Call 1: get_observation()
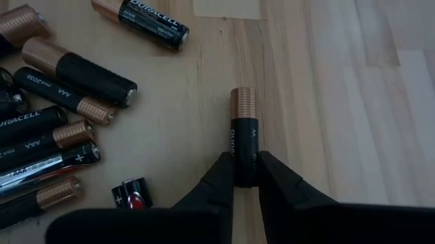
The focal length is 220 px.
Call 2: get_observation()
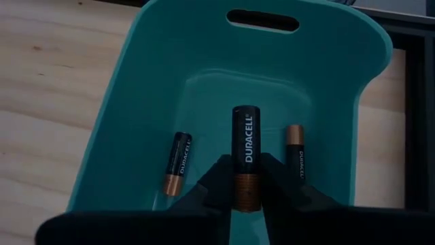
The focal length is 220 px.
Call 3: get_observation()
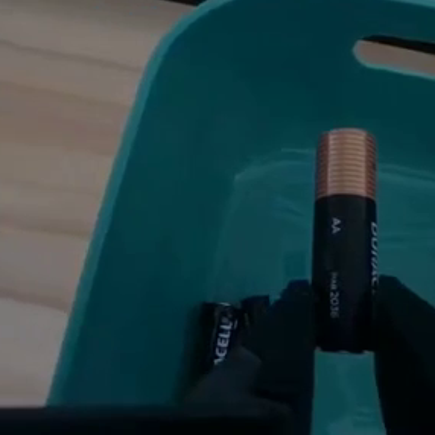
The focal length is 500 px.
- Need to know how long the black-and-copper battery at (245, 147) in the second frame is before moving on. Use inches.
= 2
